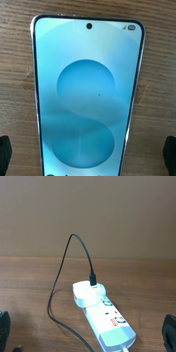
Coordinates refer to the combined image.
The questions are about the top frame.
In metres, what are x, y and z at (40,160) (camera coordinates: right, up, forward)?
(-0.043, -0.066, 0.143)

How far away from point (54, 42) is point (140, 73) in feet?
0.22

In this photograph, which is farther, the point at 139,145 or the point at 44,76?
the point at 139,145

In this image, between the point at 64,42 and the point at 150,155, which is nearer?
the point at 64,42

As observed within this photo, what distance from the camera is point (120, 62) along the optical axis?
10.8cm

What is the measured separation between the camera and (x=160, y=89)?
0.13 meters

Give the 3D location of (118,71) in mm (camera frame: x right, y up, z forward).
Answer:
(21, 12, 110)

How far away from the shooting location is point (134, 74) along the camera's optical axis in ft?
0.37

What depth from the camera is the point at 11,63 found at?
11.3cm

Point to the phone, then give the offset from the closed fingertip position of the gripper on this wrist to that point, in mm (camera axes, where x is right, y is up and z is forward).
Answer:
(88, 93), offset (1, 30, 20)

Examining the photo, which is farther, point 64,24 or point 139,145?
point 139,145

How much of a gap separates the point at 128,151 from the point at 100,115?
5.3cm

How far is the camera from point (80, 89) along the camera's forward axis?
114 millimetres

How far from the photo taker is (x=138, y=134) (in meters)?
0.14

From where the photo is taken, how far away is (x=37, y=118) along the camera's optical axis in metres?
0.12

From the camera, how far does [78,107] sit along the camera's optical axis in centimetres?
11.9

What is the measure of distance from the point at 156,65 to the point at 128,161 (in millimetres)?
93

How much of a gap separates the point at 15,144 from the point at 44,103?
0.171 feet
